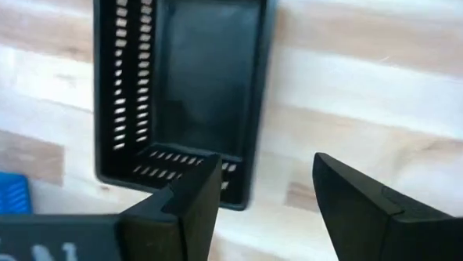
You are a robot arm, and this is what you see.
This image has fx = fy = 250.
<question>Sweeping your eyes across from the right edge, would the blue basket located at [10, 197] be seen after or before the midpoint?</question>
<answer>after</answer>
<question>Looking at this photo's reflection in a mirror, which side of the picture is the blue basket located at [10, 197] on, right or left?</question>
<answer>right</answer>
